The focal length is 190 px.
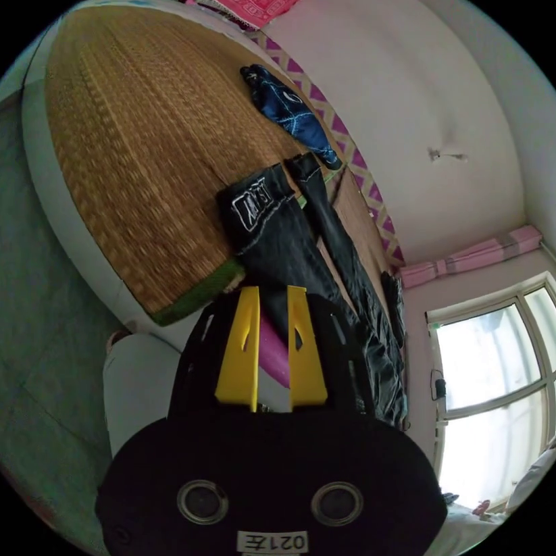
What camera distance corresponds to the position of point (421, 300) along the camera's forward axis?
2105 millimetres

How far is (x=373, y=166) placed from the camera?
204.8 centimetres

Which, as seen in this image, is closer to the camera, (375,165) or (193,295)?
(193,295)

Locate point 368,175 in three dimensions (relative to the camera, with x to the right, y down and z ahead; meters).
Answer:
(1.175, -1.338, 2.137)

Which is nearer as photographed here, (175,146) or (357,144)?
(175,146)

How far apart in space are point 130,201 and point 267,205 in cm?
15.8

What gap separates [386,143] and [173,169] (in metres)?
2.701

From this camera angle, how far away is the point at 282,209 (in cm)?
27.5

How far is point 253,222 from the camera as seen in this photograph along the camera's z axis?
199 mm

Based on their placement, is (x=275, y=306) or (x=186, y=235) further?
(x=275, y=306)

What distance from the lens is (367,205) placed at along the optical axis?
2301 millimetres

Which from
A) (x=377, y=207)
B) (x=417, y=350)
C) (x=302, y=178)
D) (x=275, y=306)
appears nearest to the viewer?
(x=275, y=306)

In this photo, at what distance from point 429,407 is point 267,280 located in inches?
83.93

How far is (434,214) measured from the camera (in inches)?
81.27

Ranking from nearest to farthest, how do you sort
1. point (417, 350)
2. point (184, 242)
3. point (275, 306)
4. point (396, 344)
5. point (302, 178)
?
point (184, 242) < point (275, 306) < point (302, 178) < point (396, 344) < point (417, 350)

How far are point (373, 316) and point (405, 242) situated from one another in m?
2.401

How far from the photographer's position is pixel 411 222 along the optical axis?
227.7 centimetres

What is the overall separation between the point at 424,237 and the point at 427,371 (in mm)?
1875

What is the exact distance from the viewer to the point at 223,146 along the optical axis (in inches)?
9.21

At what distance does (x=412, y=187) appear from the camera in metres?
2.004

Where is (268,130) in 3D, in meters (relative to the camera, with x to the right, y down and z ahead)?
(-0.022, -0.362, 0.388)

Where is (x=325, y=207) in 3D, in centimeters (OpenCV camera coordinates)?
(14.3, -21.1, 54.1)

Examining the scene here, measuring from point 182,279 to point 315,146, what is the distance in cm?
63.3
